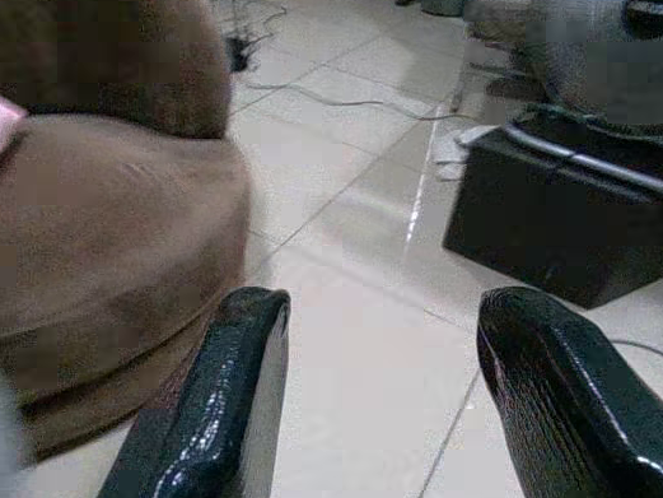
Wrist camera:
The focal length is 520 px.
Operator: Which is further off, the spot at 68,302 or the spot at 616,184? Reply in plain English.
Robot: In this photo, of the spot at 68,302 and the spot at 616,184, the more distant one is the spot at 616,184.
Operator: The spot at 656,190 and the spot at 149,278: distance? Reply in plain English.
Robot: Measured point to point, the spot at 656,190 and the spot at 149,278 are 0.878 m apart.
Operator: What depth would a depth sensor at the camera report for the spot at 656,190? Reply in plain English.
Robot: From the lens, the spot at 656,190 is about 0.936 m away.
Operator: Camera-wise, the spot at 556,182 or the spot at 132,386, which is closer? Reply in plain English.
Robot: Comparing the spot at 556,182 with the spot at 132,386, the nearer to the camera is the spot at 132,386.
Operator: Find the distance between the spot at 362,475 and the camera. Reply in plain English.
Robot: Along the camera's viewing axis, the spot at 362,475 is 0.840 m out.
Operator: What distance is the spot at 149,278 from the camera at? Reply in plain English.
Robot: The spot at 149,278 lies at roughly 0.688 m from the camera.
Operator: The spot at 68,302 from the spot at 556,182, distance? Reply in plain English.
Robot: The actual distance between the spot at 68,302 and the spot at 556,182 is close to 0.866 m.
